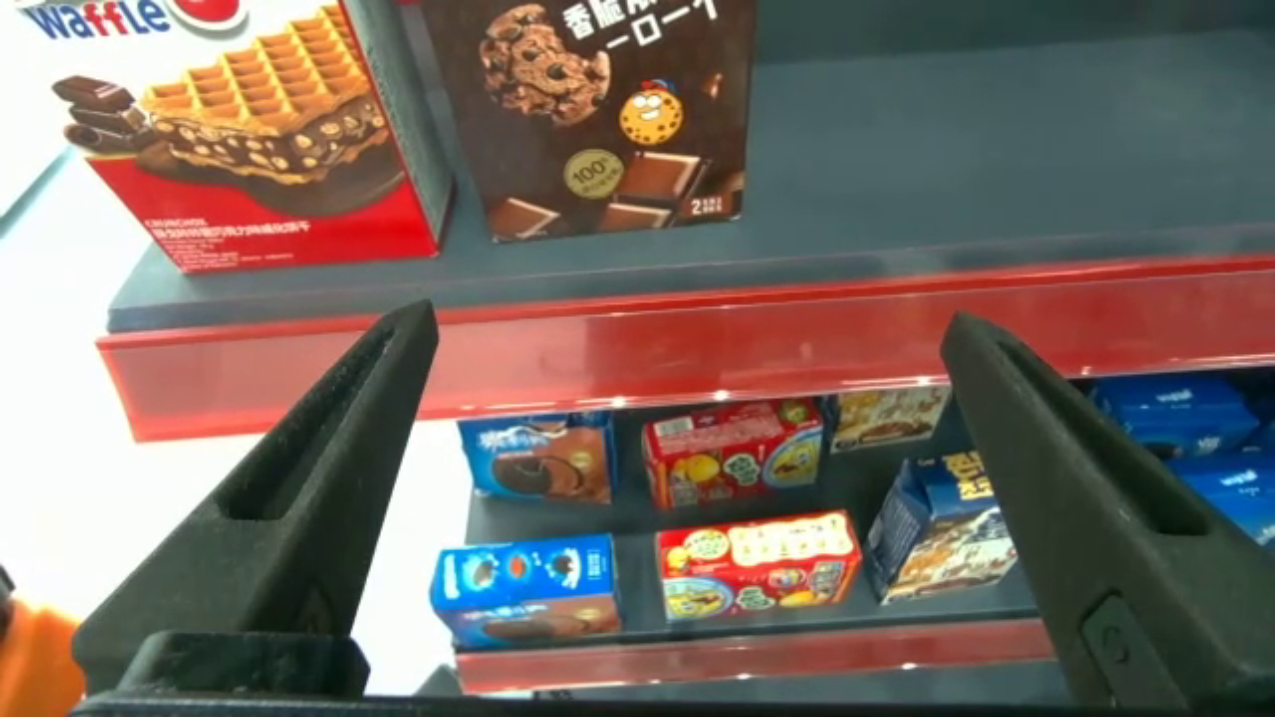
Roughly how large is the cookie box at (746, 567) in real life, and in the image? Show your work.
Real size ≈ 14.4 cm
Edge pixels: (662, 577), (860, 554)
Apparent size = √((860 − 662)² + (577 − 554)²) = 199 px
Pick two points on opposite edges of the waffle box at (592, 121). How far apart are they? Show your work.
Real size ≈ 8.6 cm
Edge pixels: (459, 121), (746, 121)
Apparent size = 746 − 459 = 287 px
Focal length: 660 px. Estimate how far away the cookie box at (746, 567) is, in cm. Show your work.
Distance from the camera = focal length × real size ÷ apparent size = 660 × 14.4 ÷ 199 = 47.8 cm
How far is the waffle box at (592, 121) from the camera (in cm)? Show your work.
Distance from the camera = focal length × real size ÷ apparent size = 660 × 8.6 ÷ 287 = 19.8 cm
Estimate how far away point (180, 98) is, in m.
0.175
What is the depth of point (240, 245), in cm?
21.3
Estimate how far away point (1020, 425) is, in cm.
9.8
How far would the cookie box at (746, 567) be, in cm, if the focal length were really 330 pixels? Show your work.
Distance from the camera = focal length × real size ÷ apparent size = 330 × 14.4 ÷ 199 = 23.9 cm
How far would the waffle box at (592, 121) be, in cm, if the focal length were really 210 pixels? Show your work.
Distance from the camera = focal length × real size ÷ apparent size = 210 × 8.6 ÷ 287 = 6.3 cm
